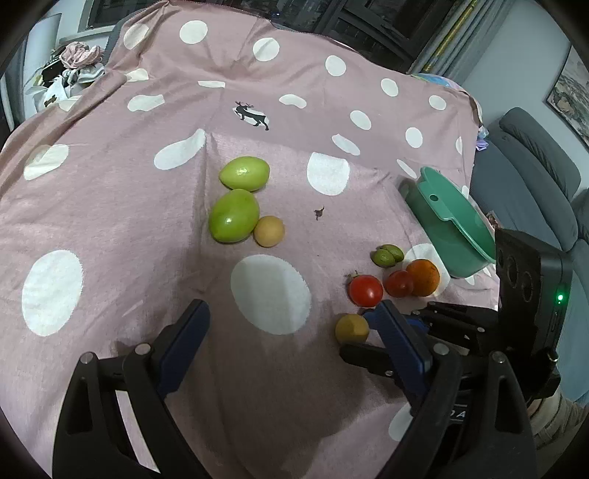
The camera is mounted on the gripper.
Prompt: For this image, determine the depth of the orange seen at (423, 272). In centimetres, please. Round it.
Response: 21 centimetres

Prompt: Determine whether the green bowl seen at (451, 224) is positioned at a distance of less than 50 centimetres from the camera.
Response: Yes

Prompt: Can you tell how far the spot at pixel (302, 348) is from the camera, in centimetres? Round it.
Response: 15 centimetres

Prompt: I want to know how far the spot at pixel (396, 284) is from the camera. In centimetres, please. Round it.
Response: 21 centimetres

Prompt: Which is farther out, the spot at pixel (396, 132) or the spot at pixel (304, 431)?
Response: The spot at pixel (396, 132)

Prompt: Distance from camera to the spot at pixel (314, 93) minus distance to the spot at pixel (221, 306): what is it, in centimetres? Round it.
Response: 37 centimetres

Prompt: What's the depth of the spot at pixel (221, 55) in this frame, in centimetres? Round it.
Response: 38 centimetres

